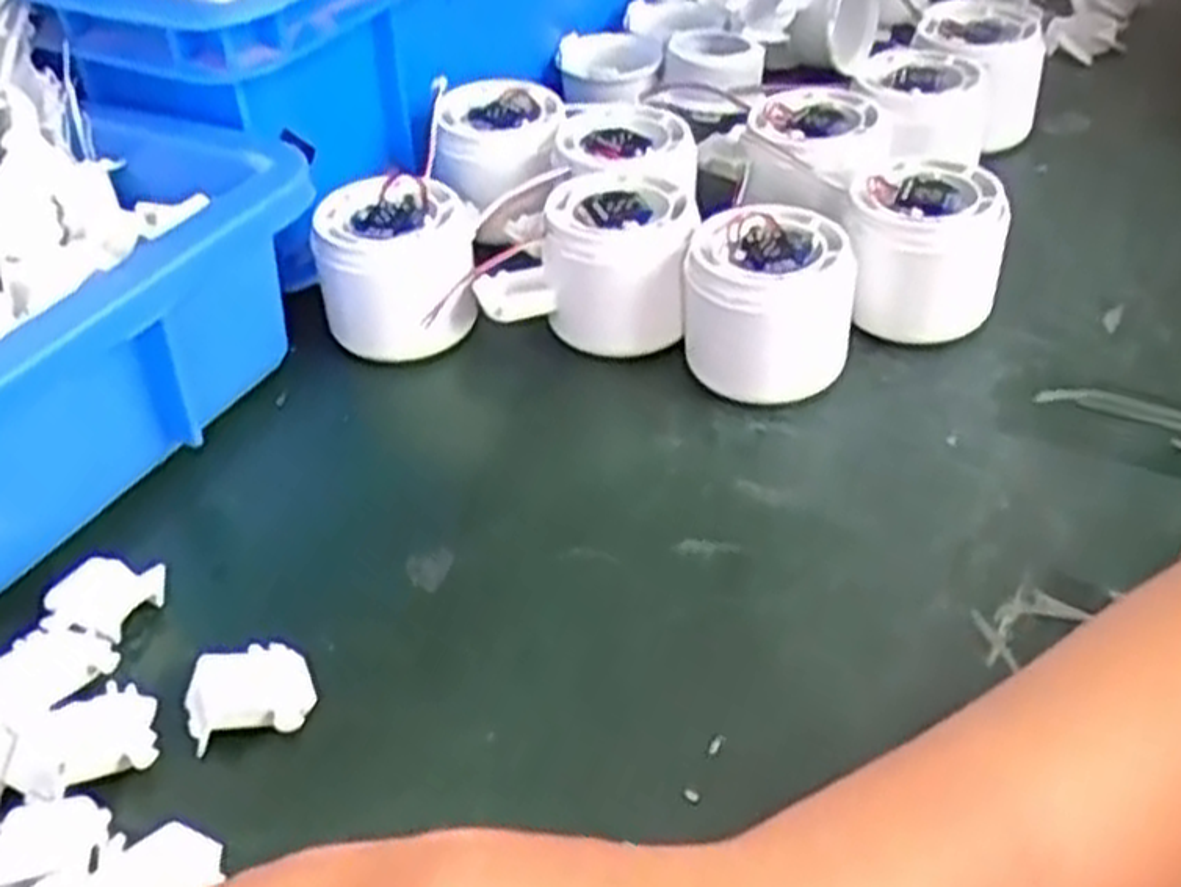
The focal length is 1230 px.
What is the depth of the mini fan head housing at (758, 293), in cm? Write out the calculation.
Edge pixels: (768, 204), (768, 406)
True span: about 7.1 cm
Span in the image = 406 - 204 = 202 px
Distance = focal length * true span / span in the image = 1230 * 7.1 / 202 = 43.2 cm
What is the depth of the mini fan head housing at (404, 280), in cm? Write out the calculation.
Edge pixels: (401, 175), (401, 363)
True span: about 7.1 cm
Span in the image = 363 - 175 = 188 px
Distance = focal length * true span / span in the image = 1230 * 7.1 / 188 = 46.5 cm
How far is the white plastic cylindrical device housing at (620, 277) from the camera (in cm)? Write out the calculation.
Edge pixels: (617, 174), (617, 358)
True span: about 6.9 cm
Span in the image = 358 - 174 = 184 px
Distance = focal length * true span / span in the image = 1230 * 6.9 / 184 = 46.1 cm
